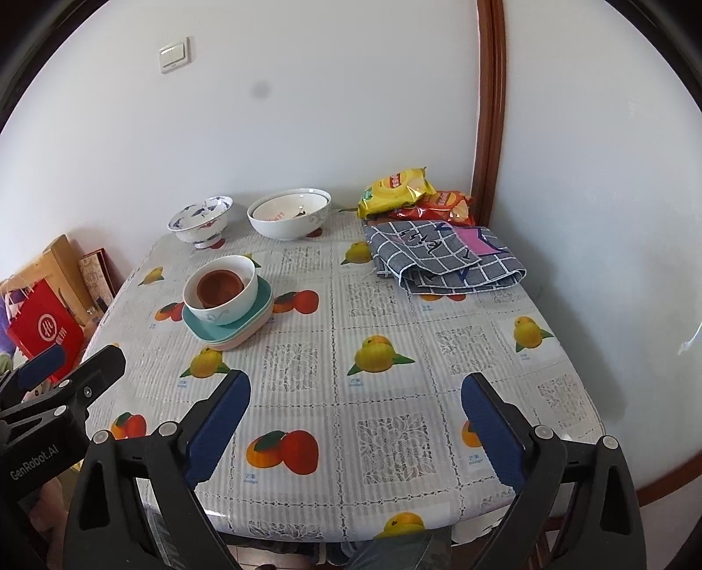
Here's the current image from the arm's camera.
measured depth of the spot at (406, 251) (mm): 451
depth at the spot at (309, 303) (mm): 429
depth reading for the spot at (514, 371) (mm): 318
